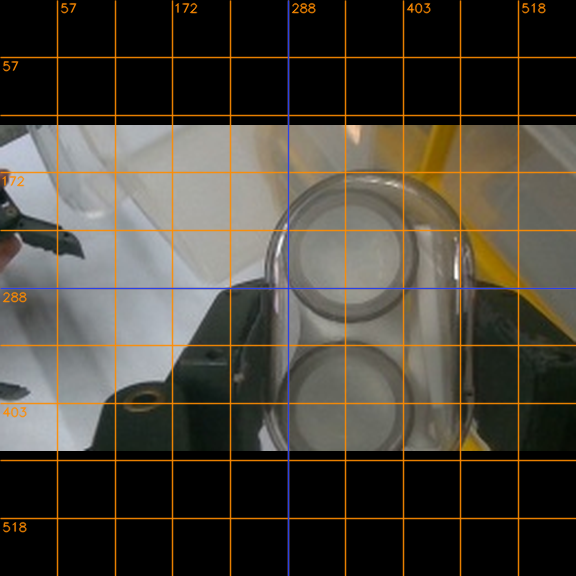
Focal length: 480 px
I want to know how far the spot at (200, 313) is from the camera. 402 mm.
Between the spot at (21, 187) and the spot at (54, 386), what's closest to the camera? The spot at (54, 386).
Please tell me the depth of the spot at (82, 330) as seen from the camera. 408 mm.
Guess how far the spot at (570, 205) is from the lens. 127 mm.
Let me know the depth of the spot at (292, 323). 85 mm.
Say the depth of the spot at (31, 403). 392 mm.
